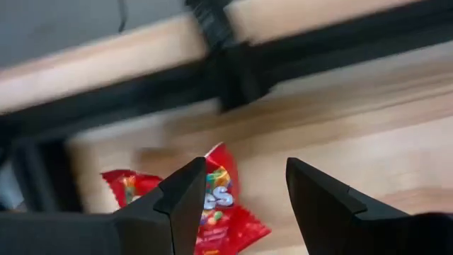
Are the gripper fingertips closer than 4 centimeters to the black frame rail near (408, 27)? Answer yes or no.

no

